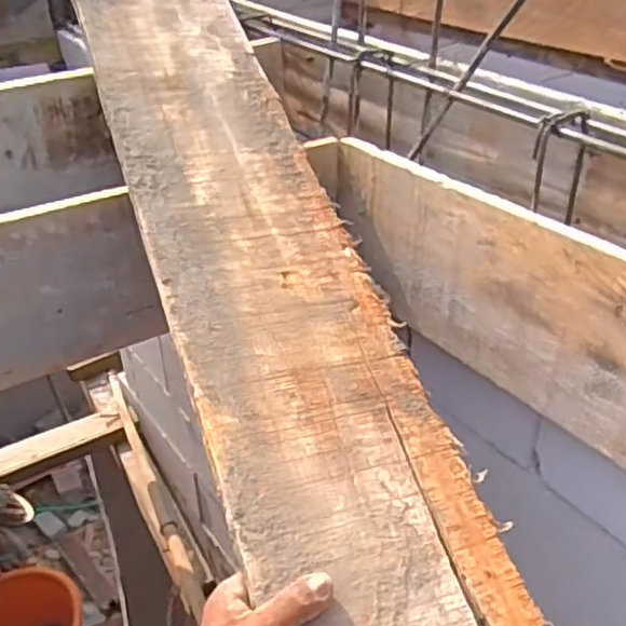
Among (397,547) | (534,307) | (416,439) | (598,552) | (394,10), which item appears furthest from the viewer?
(394,10)

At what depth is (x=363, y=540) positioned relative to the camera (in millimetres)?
473

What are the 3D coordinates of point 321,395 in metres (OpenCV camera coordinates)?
(0.006, 0.063, 0.536)

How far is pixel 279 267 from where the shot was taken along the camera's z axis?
1.988ft

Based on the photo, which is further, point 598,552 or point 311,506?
point 598,552

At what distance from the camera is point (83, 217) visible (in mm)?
668

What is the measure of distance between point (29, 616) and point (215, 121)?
1.170m

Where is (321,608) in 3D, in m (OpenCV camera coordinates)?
(0.005, 0.182, 0.428)

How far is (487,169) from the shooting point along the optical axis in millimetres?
738

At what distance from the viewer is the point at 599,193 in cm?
63.6

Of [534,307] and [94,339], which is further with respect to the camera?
[94,339]

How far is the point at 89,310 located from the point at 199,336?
0.714 ft

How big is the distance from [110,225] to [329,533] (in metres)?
0.380

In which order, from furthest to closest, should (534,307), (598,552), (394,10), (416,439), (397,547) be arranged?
(394,10) > (598,552) > (534,307) > (416,439) > (397,547)

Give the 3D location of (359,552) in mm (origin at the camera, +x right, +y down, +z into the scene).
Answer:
(32, 161, 467)

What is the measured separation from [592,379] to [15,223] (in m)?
0.514

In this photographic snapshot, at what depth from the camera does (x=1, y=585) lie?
1393mm

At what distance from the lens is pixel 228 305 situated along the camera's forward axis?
0.570 metres

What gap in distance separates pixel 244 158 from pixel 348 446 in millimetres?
316

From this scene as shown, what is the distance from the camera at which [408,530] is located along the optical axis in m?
0.481

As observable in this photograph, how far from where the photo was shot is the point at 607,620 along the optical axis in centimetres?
70.1

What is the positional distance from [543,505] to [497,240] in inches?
11.46

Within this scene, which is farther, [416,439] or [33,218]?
[33,218]
